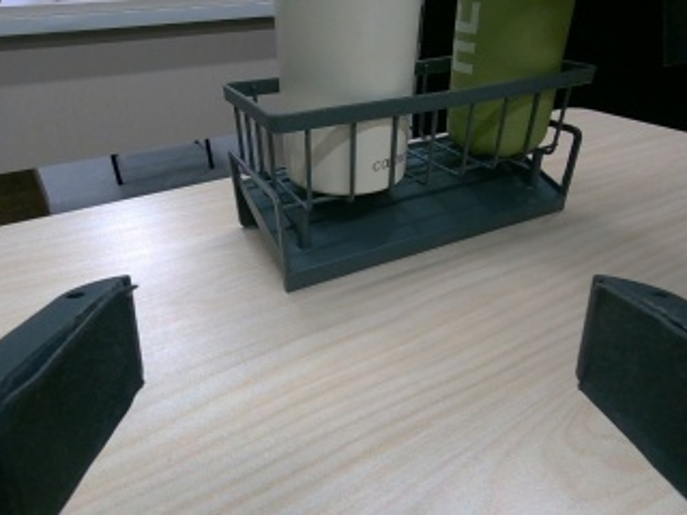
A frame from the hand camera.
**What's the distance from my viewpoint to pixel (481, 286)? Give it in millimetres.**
Pixel (481, 286) sits about 285 mm away.

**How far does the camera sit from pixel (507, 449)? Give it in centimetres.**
18.9 cm or so.

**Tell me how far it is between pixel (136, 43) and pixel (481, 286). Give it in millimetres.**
I get 1386 mm.

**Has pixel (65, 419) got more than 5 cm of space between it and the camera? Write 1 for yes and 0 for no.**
1

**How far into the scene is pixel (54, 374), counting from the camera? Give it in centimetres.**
It's about 6.4 cm away.

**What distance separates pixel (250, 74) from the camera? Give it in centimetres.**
Around 151.3 cm.

